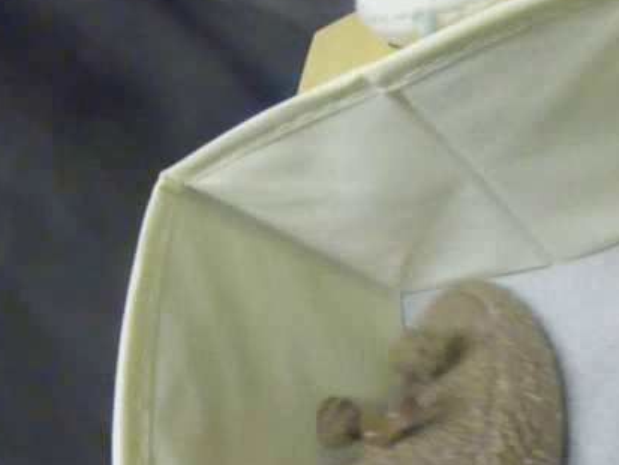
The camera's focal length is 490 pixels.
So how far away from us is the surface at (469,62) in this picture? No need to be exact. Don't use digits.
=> one hundred fifteen millimetres
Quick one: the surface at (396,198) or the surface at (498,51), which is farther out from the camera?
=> the surface at (396,198)
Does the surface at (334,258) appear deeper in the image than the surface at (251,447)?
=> yes
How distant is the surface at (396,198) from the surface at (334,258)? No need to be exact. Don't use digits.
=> fifty-eight millimetres
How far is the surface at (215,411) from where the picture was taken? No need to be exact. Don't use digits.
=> one hundred forty-six millimetres
